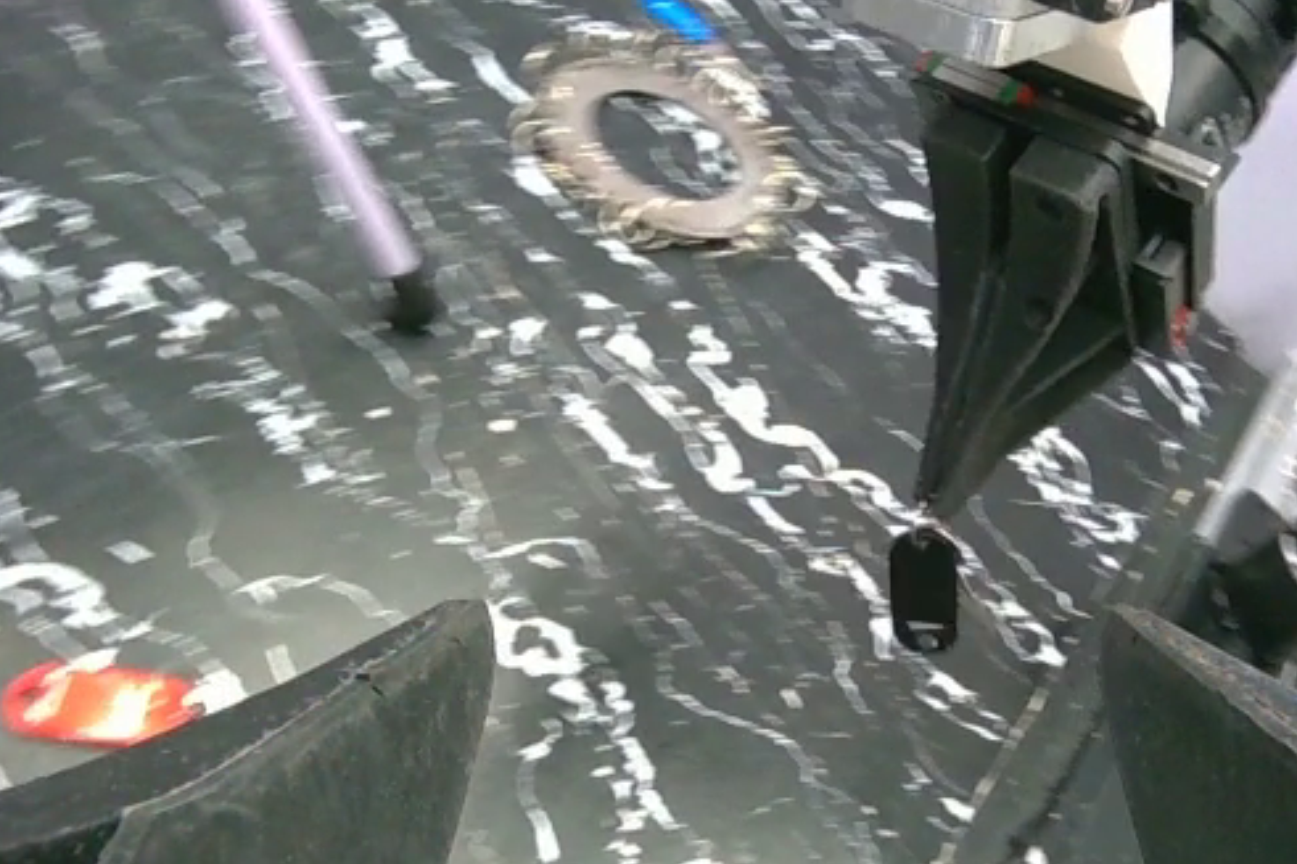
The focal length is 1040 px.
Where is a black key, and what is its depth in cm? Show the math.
Location: (923, 561)
Opposite edges: (888, 589), (957, 589)
Apparent span = 957 - 888 = 69 px
Real span ~ 2.3 cm
Distance from the camera = focal length * real span / apparent span = 1040 * 2.3 / 69 = 34.7 cm
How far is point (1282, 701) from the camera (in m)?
0.104
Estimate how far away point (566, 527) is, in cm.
42.5
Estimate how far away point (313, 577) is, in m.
0.366
